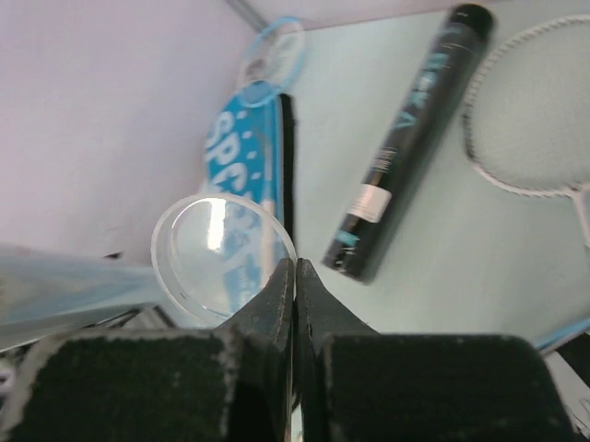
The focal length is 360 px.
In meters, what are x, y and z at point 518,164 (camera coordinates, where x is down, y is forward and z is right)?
(-0.068, 0.415, 0.255)

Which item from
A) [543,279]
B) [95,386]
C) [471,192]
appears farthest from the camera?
[471,192]

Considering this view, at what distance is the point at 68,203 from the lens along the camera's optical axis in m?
0.75

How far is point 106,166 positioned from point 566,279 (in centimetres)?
82.1

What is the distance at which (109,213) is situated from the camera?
0.81 m

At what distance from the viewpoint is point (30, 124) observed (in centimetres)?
66.8

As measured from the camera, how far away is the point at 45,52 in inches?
25.61

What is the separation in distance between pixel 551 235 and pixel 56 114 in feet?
2.72

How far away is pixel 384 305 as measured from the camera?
1.519 feet

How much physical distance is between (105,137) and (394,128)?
0.61m

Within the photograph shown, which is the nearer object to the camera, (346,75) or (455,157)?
(455,157)

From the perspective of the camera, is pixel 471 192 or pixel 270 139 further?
pixel 270 139

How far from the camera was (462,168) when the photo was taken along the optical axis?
460 millimetres

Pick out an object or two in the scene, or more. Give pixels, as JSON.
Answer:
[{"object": "clear round lid", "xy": [217, 253]}]

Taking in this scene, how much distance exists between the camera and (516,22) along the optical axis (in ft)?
1.59

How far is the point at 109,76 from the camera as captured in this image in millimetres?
726

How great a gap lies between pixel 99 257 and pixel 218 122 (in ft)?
1.38

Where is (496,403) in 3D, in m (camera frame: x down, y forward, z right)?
(0.015, 0.030, 0.016)
